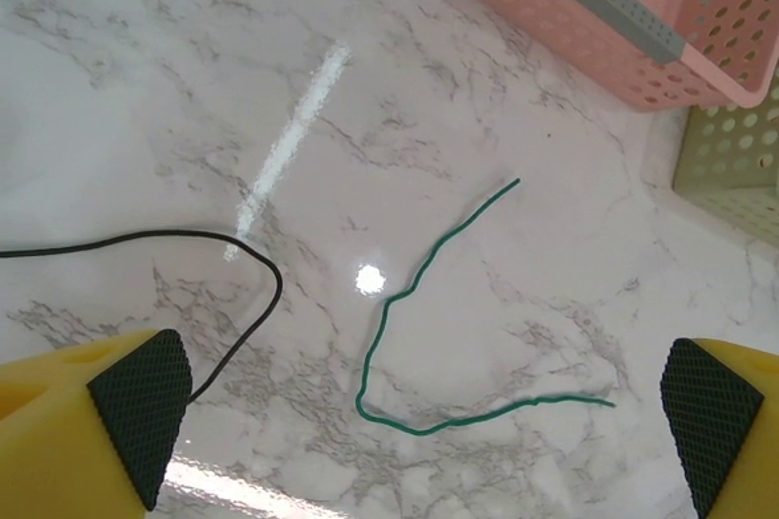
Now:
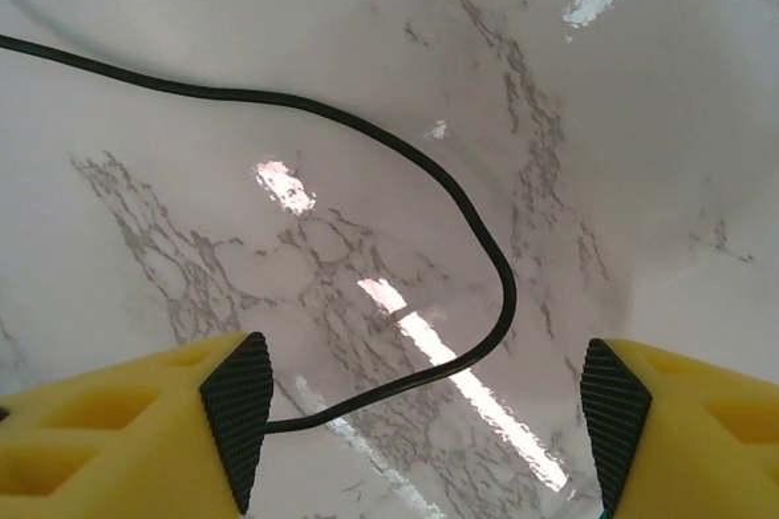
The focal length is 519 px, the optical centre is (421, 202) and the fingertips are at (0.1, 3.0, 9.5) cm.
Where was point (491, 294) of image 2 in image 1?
[270, 285]
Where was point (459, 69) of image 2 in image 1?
[219, 195]
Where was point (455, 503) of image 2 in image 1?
[300, 411]
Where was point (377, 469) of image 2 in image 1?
[252, 414]
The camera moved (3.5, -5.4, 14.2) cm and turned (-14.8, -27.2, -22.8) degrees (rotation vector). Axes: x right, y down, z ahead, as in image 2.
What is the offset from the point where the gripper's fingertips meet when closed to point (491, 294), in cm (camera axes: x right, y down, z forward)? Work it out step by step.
Match in image 1: (270, 285)
Lens distortion: small
With the camera's turn undone = (270, 285) rotated by (14.8, 27.2, 22.8) degrees = (524, 136)
Shift in y = 136 − 294 = -158 px
Pixels from centre = 136 − 202 = -66 px
Depth = (focal length × move down − pixels from centre × move ahead) ÷ shift = (519 × (-5.4) − (-66) × 14.2) ÷ (-158) = (-2802.6 − (-937.2)) ÷ (-158) = -1865.4 ÷ (-158) = 11.8 cm
Right of the camera = (x − centre x) × depth ÷ focal length = (491 − 421) × 11.8 ÷ 519 = 1.6 cm
Down from the camera = (y − centre y) × depth ÷ focal length = (294 − 202) × 11.8 ÷ 519 = 2.1 cm
From the fingertips = (right, down, depth) − fingertips = (1.6, 2.1, 11.8) − (0.1, 3.0, 9.5) = (1.5, -0.9, 2.3) cm
Between the fingers? no
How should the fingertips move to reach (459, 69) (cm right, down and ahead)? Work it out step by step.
Match in image 1: (219, 195)
Lens distortion: too large to triangulate
Depth by eye ≈ 11.0 cm
Right of the camera = (x − centre x) × depth ÷ focal length = (459 − 421) × 11.0 ÷ 519 = 0.8 cm
Down from the camera = (y − centre y) × depth ÷ focal length = (69 − 202) × 11.0 ÷ 519 = -2.8 cm
From the fingertips = (right, down, depth) − fingertips = (0.8, -2.8, 11.0) − (0.1, 3.0, 9.5) = (0.7, -5.8, 1.5) cm
Between the fingers? no
